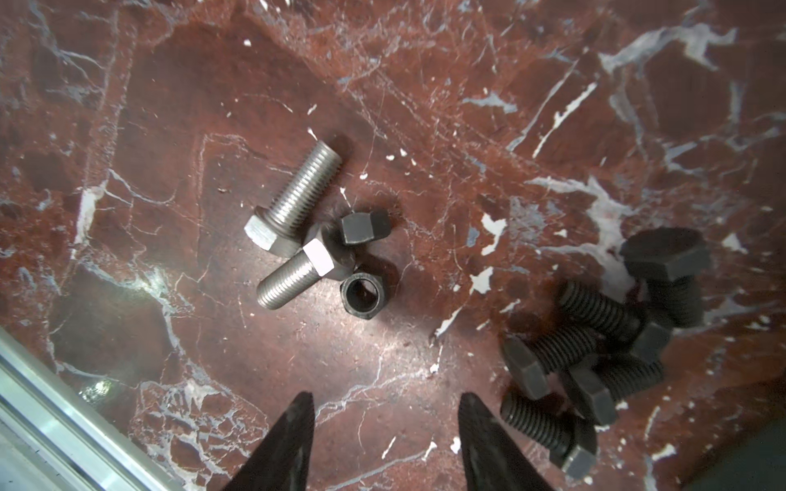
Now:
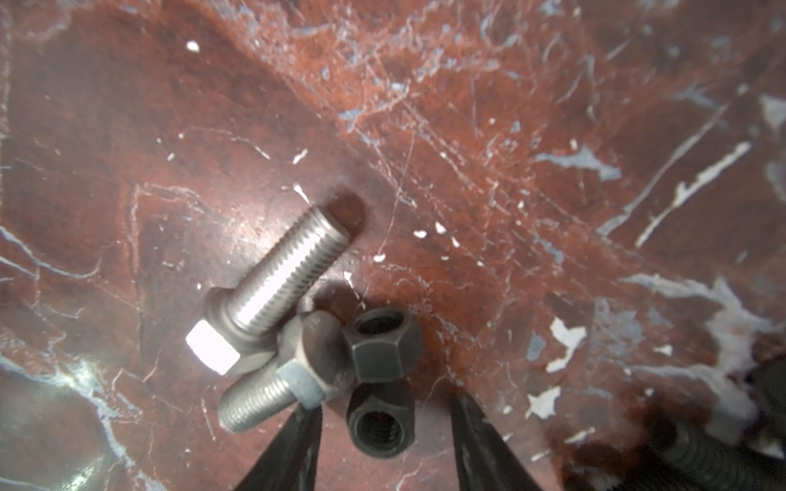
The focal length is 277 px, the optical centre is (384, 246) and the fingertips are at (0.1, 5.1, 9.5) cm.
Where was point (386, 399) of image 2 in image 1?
[368, 271]
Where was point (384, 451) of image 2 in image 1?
[365, 311]
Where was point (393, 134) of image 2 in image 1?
[371, 91]
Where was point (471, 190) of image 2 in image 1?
[422, 125]
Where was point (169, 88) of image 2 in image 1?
[230, 70]
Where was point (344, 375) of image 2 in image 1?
[346, 260]
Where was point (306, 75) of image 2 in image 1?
[317, 57]
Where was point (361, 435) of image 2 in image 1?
[349, 297]
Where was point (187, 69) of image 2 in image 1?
[243, 57]
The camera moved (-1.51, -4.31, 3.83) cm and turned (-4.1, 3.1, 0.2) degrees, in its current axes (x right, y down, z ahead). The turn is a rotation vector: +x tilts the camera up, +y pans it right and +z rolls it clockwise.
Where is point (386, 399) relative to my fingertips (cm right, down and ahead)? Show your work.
Same point in image 1: (368, 271)
Lens distortion: small
Without the rotation = (368, 271) rotated by (4.1, -3.1, -0.2) degrees = (353, 251)
Disparity in y = 251 - 399 = -148 px
Pixels from centre = 251 - 246 = 5 px
Depth = (focal length * move down - pixels from centre * move ahead) / disparity = (277 * (-4.31) - 5 * 3.83) / (-148) = (-1193.87 - 19.15) / (-148) = -1213.02 / (-148) = 8.2 cm
Right of the camera ~ 0.1 cm
Down from the camera ~ 4.2 cm
From the fingertips = (right, down, depth) - fingertips = (0.1, 4.2, 8.2) - (0.1, 5.1, 9.5) = (0.0, -0.9, -1.3) cm
Between the fingers? maybe
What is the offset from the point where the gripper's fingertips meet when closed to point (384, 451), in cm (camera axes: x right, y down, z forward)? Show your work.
Same point in image 1: (365, 311)
Lens distortion: small
Without the rotation = (365, 311) rotated by (4.1, -3.1, -0.2) degrees = (350, 291)
Disparity in y = 291 - 451 = -160 px
Pixels from centre = 291 - 246 = 45 px
Depth = (focal length * move down - pixels from centre * move ahead) / disparity = (277 * (-4.31) - 45 * 3.83) / (-160) = (-1193.87 - 172.35) / (-160) = -1366.22 / (-160) = 8.5 cm
Right of the camera ~ 0.0 cm
Down from the camera ~ 5.9 cm
From the fingertips = (right, down, depth) - fingertips = (0.0, 5.9, 8.5) - (0.1, 5.1, 9.5) = (-0.1, 0.8, -1.0) cm
Between the fingers? yes
